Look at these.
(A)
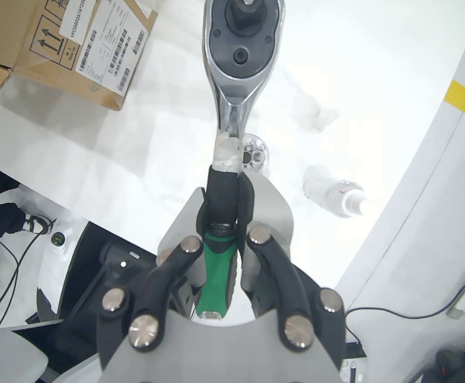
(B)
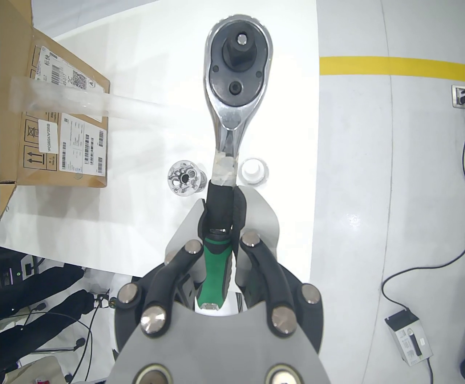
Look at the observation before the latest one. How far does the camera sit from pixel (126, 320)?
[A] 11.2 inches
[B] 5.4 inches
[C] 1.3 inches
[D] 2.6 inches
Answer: D
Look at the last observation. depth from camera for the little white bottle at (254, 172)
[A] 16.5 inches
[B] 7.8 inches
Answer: B
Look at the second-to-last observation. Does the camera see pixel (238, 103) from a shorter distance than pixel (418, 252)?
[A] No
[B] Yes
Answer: B
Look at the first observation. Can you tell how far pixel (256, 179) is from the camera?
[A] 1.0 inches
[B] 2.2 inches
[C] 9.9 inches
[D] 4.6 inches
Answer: D
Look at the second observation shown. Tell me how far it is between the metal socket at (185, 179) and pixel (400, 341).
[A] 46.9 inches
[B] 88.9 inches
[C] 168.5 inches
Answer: A
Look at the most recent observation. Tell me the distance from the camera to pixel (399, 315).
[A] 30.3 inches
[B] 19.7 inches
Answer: A
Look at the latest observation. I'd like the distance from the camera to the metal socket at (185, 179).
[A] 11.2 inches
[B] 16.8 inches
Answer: A
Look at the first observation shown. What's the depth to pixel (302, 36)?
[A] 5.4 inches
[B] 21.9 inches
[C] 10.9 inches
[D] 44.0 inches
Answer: C
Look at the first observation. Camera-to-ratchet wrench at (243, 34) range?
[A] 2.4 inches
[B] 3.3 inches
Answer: B
